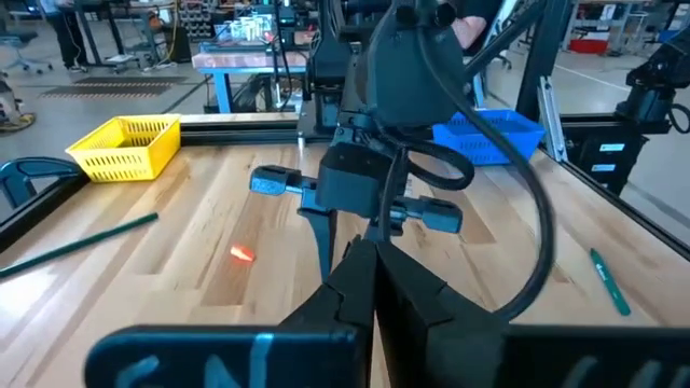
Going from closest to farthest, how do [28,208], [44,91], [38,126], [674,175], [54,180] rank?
1. [28,208]
2. [54,180]
3. [674,175]
4. [38,126]
5. [44,91]

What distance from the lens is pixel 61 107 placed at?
3.46 metres

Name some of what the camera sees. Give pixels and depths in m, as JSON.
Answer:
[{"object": "small orange eraser", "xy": [242, 253], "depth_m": 0.367}]

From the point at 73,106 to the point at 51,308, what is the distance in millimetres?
4178

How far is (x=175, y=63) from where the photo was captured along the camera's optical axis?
5127mm

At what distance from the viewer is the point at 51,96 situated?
381.5 centimetres

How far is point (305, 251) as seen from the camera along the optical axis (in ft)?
1.24

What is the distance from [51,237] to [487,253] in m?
0.49

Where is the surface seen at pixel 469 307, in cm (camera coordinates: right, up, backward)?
(2.3, -2.0, -6.4)

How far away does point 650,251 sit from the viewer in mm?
372

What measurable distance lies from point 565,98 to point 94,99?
188.28 inches

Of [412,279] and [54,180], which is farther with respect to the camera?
[54,180]

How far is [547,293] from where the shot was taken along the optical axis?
32.4 cm

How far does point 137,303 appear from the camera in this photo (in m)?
0.32

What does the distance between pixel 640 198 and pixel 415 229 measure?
2.32 meters

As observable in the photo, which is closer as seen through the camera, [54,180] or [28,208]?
[28,208]

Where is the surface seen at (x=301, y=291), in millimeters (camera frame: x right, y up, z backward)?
(-43, -89, -328)

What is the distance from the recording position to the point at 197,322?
0.30 metres
